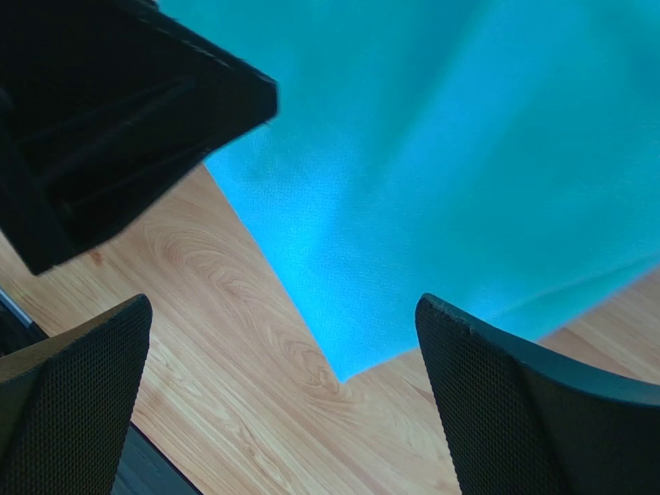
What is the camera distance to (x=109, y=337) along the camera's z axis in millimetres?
108

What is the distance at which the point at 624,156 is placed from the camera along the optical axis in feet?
0.568

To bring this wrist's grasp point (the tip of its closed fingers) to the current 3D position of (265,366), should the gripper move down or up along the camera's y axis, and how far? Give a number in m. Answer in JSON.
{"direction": "down", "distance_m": 0.059}

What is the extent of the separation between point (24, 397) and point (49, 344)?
24mm

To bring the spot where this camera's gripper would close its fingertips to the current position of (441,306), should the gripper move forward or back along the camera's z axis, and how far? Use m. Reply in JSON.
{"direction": "back", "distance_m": 0.018}

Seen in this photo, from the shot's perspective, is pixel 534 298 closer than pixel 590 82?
No

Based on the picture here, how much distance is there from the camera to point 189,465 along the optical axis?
33.7 cm

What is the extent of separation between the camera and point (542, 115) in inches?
7.03

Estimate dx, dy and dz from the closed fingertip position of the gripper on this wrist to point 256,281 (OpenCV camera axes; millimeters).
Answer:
(-30, 4, 118)

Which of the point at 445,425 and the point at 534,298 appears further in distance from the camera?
the point at 534,298

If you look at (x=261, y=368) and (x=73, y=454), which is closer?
(x=73, y=454)

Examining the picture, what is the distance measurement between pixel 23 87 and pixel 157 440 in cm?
33.1

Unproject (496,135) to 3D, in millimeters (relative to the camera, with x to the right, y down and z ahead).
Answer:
(67, -45, 186)

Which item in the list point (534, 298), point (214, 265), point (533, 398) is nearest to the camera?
point (533, 398)

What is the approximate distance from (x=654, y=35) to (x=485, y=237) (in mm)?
89

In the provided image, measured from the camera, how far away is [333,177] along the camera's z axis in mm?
219

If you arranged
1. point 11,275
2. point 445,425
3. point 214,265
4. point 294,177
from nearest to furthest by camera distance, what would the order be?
point 445,425
point 294,177
point 214,265
point 11,275

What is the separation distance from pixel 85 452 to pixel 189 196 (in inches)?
7.78

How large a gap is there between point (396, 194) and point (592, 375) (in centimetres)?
13.6

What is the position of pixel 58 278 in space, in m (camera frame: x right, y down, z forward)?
(-0.228, 0.026, 0.351)

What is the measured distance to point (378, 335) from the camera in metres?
0.237

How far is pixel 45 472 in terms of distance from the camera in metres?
0.079

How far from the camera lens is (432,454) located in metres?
0.247

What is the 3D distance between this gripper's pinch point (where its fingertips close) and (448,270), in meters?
0.093

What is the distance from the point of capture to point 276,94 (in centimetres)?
13.3

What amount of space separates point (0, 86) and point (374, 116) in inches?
5.93

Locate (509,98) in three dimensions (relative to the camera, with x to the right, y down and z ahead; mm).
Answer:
(70, -59, 181)
